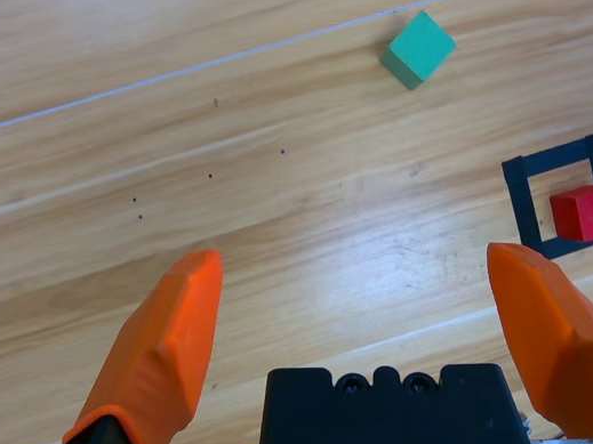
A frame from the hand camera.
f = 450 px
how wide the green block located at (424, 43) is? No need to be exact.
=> About 5 centimeters across.
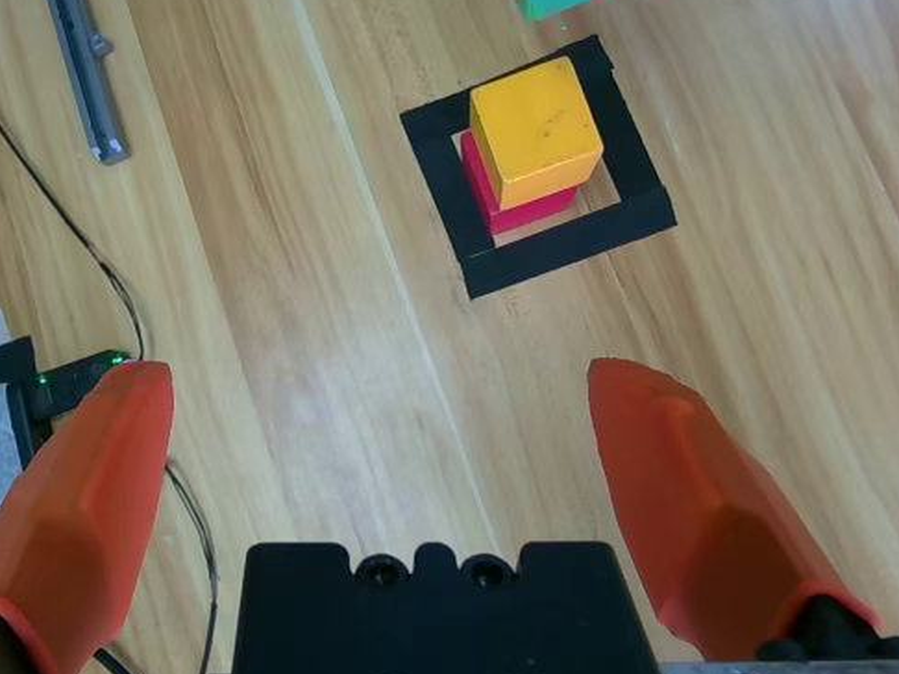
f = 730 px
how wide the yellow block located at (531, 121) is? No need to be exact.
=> About 4 centimeters across.
